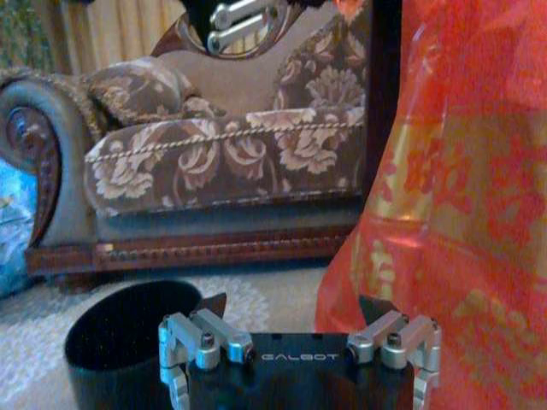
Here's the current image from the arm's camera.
| depth at the bin at <120, 328> | 21.8 inches |
| the spot at <217, 218> camera range | 39.7 inches |
| depth to the spot at <297, 24> | 67.5 inches |
| camera-to-spot at <116, 124> distance | 40.0 inches |
| the spot at <226, 222> range from camera | 40.1 inches |
